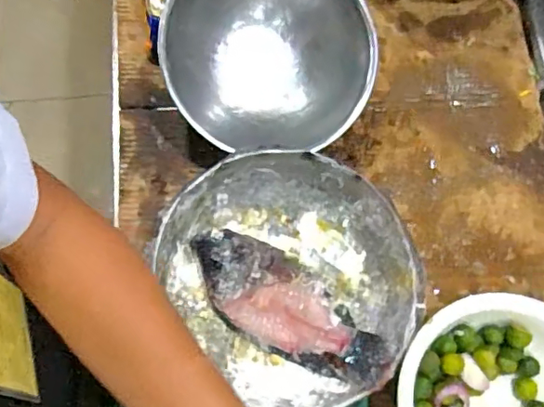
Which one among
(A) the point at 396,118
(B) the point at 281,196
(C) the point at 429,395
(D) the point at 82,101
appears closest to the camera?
(C) the point at 429,395

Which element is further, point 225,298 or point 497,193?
point 497,193

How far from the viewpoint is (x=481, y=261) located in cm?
67.9

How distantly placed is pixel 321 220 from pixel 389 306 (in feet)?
0.412

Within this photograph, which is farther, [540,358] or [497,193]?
[497,193]

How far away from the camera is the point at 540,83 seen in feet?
2.503

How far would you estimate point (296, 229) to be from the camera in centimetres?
66.0

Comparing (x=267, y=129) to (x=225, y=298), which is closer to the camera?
(x=225, y=298)

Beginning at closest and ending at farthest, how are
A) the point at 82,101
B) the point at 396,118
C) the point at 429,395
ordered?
the point at 429,395
the point at 396,118
the point at 82,101

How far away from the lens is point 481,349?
1.996ft

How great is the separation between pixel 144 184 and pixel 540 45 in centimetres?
57.2

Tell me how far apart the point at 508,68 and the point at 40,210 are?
661 millimetres

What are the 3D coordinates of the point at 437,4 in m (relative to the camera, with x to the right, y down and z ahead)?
(0.230, -0.280, 0.791)

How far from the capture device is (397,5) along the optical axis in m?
0.787

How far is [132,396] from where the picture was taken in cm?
36.5

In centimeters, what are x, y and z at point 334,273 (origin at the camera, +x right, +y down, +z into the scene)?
(7.3, 8.4, 64.8)

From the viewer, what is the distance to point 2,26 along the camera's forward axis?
1.610 meters

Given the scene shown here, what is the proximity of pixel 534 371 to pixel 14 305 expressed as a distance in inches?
21.59

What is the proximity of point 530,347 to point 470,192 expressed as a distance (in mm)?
195

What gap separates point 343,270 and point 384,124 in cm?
21.3

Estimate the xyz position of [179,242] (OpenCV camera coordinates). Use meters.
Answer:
(-0.107, 0.045, 0.612)

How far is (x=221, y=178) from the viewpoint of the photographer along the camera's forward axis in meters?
0.611

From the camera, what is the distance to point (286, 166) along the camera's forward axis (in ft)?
2.111
